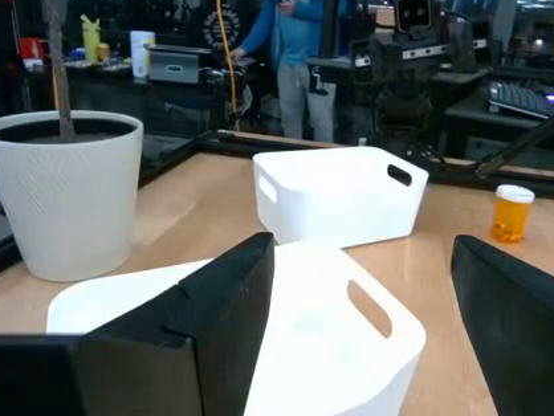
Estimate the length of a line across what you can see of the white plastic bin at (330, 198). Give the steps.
Physical size ~ 20.3 cm
Edges: (257, 203), (422, 192)
Size in pixels = sqrt((422 - 257)**2 + (203 - 192)**2) = 165 px
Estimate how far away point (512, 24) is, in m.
2.890
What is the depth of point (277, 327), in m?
0.349
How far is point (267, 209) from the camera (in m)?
0.529
